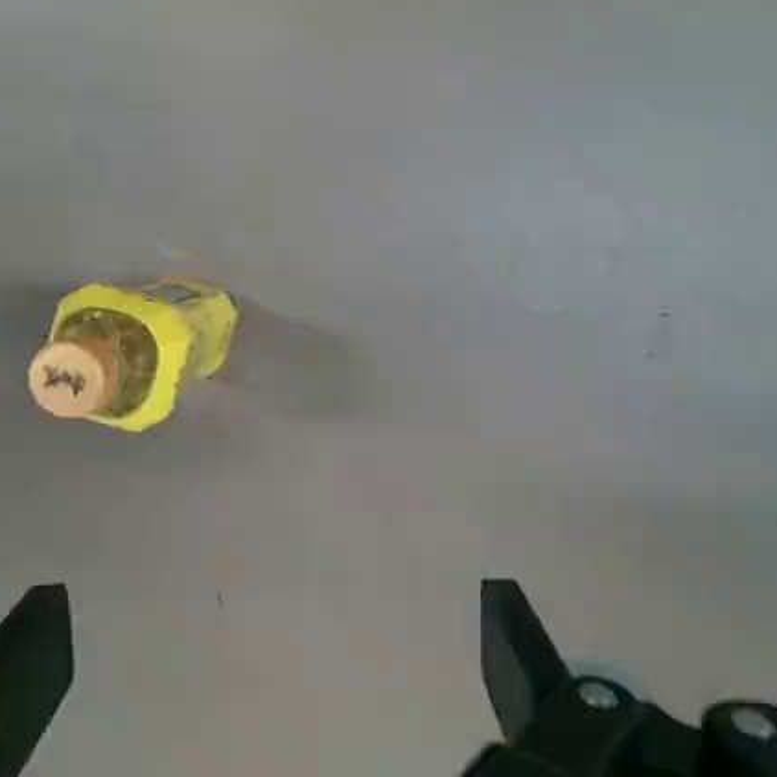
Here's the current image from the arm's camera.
What left-right shift would put the TCP in line with the orange cap @ (76, 376), in centimetres?
That's 8.3 cm to the left.
Teleop check — nudging the hand 25 cm forward, would it still be short of the orange cap @ (76, 376)? Yes or no?
no
